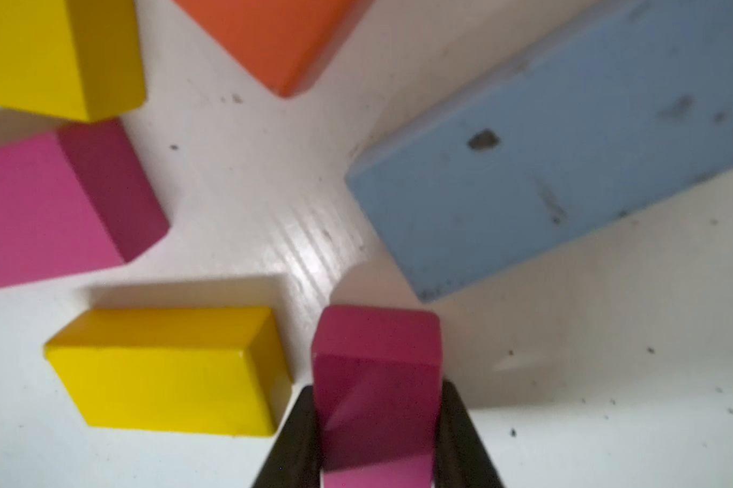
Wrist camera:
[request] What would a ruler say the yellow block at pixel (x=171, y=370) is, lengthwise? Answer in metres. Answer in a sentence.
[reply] That's around 0.060 meters.
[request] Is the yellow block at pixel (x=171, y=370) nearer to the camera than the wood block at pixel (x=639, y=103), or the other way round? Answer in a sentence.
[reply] The wood block is closest.
